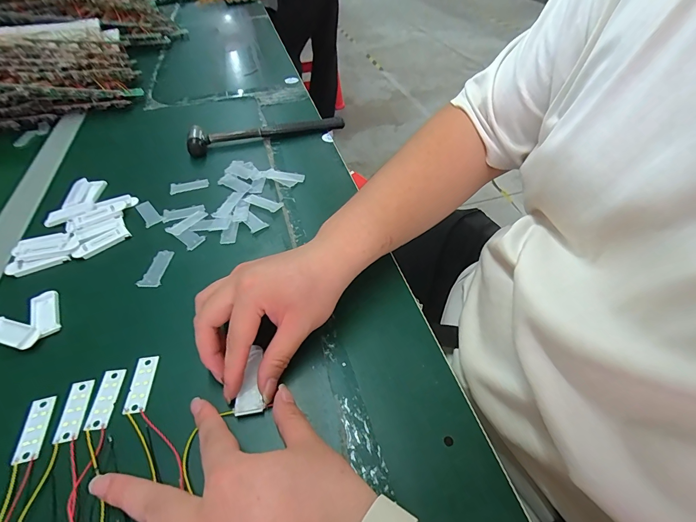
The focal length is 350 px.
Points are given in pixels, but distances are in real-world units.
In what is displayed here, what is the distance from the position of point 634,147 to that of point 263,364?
0.273 metres

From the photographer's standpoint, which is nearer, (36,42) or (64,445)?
(64,445)

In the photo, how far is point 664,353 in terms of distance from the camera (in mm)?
151

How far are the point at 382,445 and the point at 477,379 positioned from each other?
9.4 centimetres

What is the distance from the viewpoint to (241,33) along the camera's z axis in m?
0.982

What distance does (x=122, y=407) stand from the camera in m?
0.265

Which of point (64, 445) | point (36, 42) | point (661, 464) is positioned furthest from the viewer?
point (36, 42)

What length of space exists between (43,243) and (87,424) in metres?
0.233

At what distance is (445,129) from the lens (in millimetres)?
352

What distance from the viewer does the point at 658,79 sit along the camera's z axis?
186 millimetres

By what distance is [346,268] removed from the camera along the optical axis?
28.5 cm

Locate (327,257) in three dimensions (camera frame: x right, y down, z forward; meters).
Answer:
(-0.016, -0.003, 0.278)

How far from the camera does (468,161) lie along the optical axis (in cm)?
35.0

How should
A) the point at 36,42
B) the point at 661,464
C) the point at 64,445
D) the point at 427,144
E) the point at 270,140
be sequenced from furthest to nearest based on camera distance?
the point at 36,42 > the point at 270,140 > the point at 427,144 > the point at 64,445 > the point at 661,464

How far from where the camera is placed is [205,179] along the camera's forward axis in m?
0.467

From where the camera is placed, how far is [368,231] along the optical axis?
0.973 ft

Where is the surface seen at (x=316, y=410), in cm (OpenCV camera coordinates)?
(-2.3, 11.2, 26.0)

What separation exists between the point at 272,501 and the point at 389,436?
102 mm

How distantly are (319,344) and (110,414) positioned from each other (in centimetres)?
16.5

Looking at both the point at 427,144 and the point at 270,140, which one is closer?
the point at 427,144

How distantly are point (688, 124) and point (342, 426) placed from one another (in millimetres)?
265

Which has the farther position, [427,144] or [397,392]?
[427,144]

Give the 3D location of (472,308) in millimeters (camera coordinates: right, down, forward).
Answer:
(115, 44, 321)
